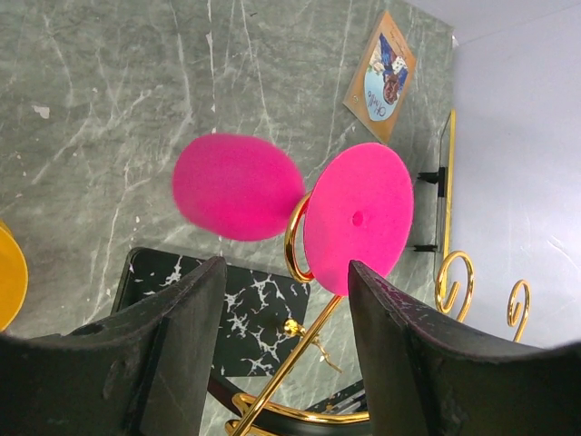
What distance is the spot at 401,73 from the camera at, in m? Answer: 0.671 m
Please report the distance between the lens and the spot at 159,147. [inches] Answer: 15.9 in
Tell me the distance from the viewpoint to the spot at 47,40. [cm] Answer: 33.3 cm
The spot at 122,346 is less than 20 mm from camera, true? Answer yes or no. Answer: no
